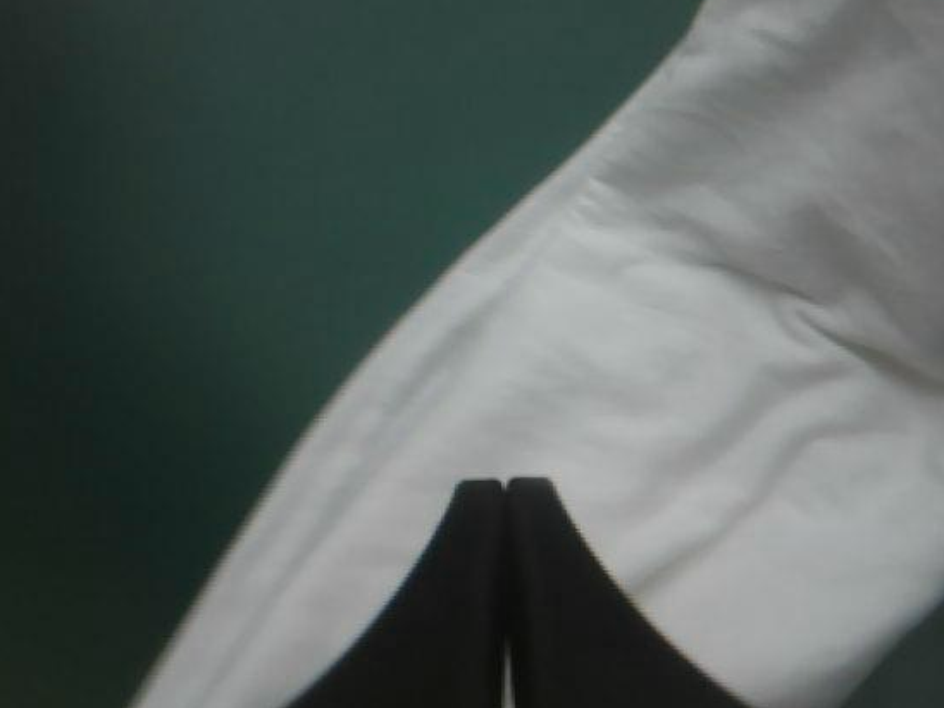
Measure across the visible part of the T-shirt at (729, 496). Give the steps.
Physical size ≈ 16.8 cm
Edges: (464, 256), (891, 643)
Size in pixels = √((891 − 464)² + (643 − 256)²) = 576 px
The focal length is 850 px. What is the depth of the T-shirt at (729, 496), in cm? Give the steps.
Depth = focal length × physical size ÷ size in pixels = 850 × 16.8 ÷ 576 = 24.8 cm
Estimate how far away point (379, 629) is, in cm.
8.0
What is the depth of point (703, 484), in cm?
24.9
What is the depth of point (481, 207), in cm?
29.0
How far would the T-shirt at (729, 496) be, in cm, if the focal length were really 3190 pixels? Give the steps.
Depth = focal length × physical size ÷ size in pixels = 3190 × 16.8 ÷ 576 = 93.0 cm
